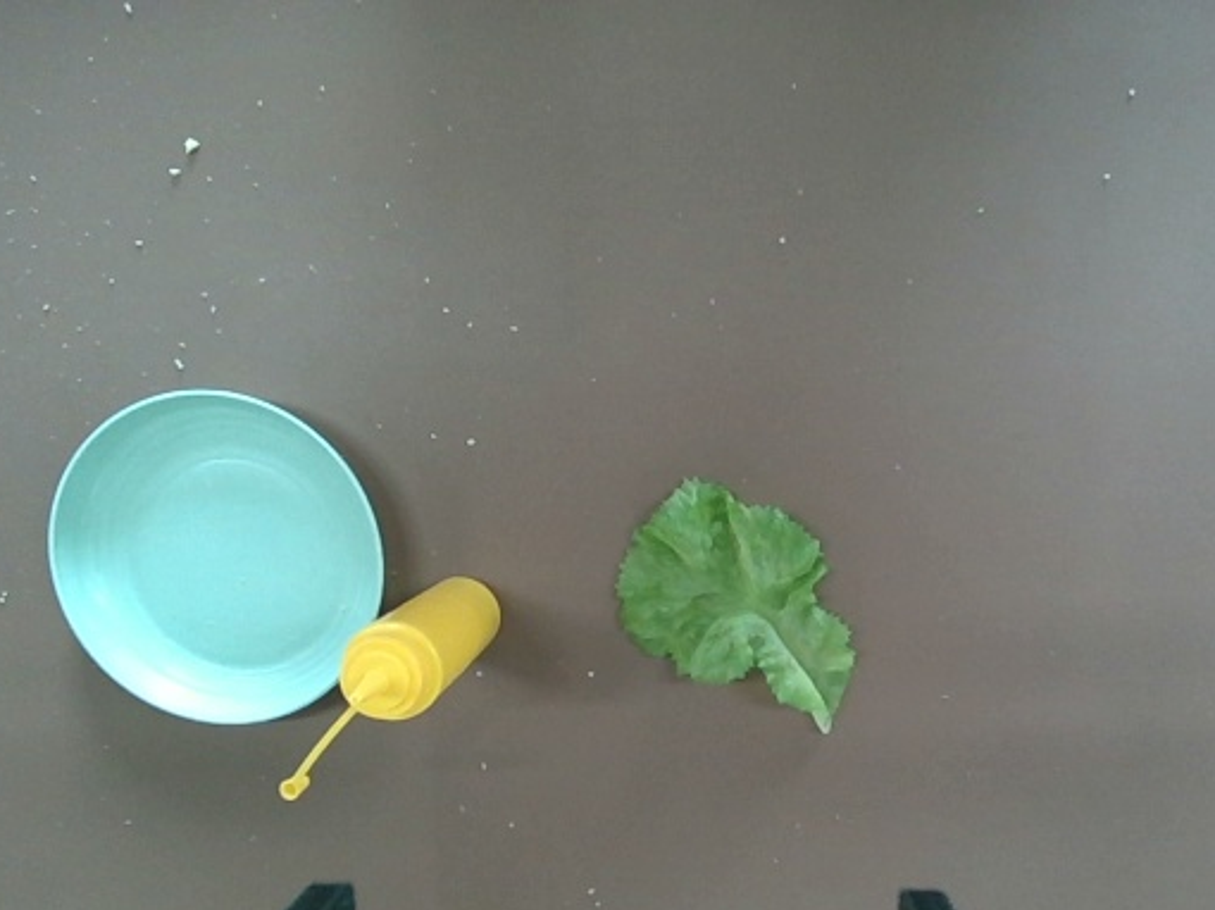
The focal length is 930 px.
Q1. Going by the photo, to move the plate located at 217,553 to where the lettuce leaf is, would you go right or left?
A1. Right

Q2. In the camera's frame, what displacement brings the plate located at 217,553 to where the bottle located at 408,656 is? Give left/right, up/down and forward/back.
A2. Right by 160mm, down by 50mm, back by 139mm

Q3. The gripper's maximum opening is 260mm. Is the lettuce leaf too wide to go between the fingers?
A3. No

